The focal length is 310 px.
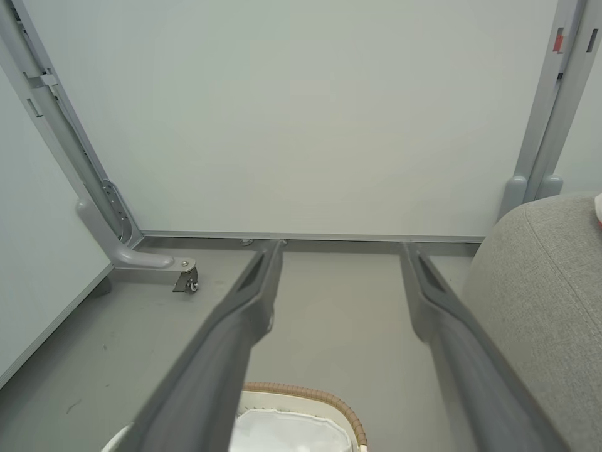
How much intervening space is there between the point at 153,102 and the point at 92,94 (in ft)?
0.431

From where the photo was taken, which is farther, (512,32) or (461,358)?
(512,32)

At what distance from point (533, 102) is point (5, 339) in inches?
38.79

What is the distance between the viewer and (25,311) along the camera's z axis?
566 mm

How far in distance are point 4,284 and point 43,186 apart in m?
0.181

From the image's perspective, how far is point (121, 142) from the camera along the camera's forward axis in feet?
2.291

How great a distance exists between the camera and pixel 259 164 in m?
0.665

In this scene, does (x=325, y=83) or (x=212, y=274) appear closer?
(x=325, y=83)

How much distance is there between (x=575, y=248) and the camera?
26.4cm

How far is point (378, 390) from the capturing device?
495mm

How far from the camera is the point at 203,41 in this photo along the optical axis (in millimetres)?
541

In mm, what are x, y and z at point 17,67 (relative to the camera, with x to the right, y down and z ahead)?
(-486, -272, 542)

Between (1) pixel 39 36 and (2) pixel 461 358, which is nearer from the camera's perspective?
(2) pixel 461 358

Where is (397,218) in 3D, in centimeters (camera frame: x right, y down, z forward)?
(21.8, -1.7, 67.1)

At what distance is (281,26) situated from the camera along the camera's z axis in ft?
1.652

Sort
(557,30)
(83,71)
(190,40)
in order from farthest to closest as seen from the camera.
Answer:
(83,71) → (190,40) → (557,30)

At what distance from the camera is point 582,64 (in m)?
0.438

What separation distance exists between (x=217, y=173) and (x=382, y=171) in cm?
35.8

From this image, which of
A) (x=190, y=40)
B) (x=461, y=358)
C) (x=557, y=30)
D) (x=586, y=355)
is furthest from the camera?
(x=190, y=40)

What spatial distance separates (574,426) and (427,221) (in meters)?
0.497

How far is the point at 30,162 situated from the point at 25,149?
0.025 meters

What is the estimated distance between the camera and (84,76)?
2.045 ft

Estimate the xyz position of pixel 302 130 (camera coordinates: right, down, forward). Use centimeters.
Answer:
(0.4, -18.6, 60.0)
